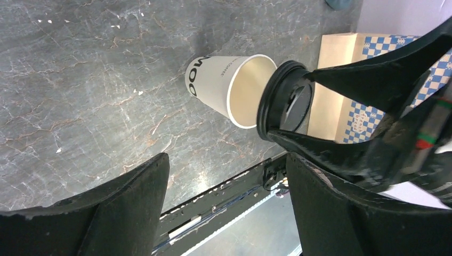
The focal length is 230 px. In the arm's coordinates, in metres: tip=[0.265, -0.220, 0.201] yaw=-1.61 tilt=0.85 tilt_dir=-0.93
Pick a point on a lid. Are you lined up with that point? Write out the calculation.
Lid: pixel (286, 100)
Where the gripper would land if it went straight down: (124, 99)
Offset right in the picture ≈ 0.088 m
Offset up in the picture ≈ 0.018 m
Picture right, in the arm's axes = (cos(yaw), sin(yaw)) = (cos(-1.61), sin(-1.61)) = (-0.039, -0.999)
Picture up, in the arm's axes = (-sin(yaw), cos(yaw)) = (0.999, -0.039)
Move = offset right × picture right + offset up × picture up = 0.088 × (-0.039, -0.999) + 0.018 × (0.999, -0.039) = (0.015, -0.089) m
Target = tip + move = (0.265, -0.220) + (0.015, -0.089) = (0.280, -0.309) m
Distance to move = √(0.015² + (-0.089)²) = 0.090 m
Lined up (within 0.02 m)? 0.090 ≥ 0.02, so no
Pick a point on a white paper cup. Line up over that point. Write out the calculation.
White paper cup: pixel (226, 80)
Where the gripper would land if it went straight down: (124, 99)
Offset right in the picture ≈ 0.080 m
Offset up in the picture ≈ 0.027 m
Picture right, in the arm's axes = (cos(yaw), sin(yaw)) = (cos(-1.61), sin(-1.61)) = (-0.039, -0.999)
Picture up, in the arm's axes = (-sin(yaw), cos(yaw)) = (0.999, -0.039)
Move = offset right × picture right + offset up × picture up = 0.080 × (-0.039, -0.999) + 0.027 × (0.999, -0.039) = (0.024, -0.081) m
Target = tip + move = (0.265, -0.220) + (0.024, -0.081) = (0.289, -0.301) m
Distance to move = √(0.024² + (-0.081)²) = 0.084 m
Lined up already (within 0.02 m)? 0.084 ≥ 0.02, so no
